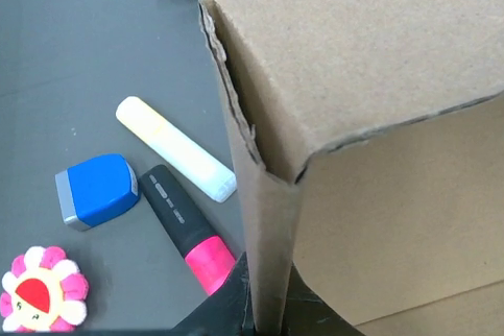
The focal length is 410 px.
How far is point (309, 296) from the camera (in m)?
0.100
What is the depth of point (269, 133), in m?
0.066
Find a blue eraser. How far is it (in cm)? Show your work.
Location: (98, 189)
Opposite edges: (60, 205), (134, 175)
Size in the image = sqrt((134 - 60)^2 + (205 - 175)^2) = 80 px
Actual size ≈ 5.4 cm
Distance = focal length * actual size / size in the image = 410 * 5.4 / 80 = 27.7 cm
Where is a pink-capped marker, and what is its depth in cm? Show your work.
Location: (191, 233)
Opposite edges: (171, 238), (204, 216)
Size in the image = sqrt((204 - 171)^2 + (238 - 216)^2) = 40 px
Actual size ≈ 2.6 cm
Distance = focal length * actual size / size in the image = 410 * 2.6 / 40 = 26.6 cm
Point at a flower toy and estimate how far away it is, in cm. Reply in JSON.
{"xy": [45, 286], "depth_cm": 26.1}
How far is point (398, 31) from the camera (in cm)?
7.1
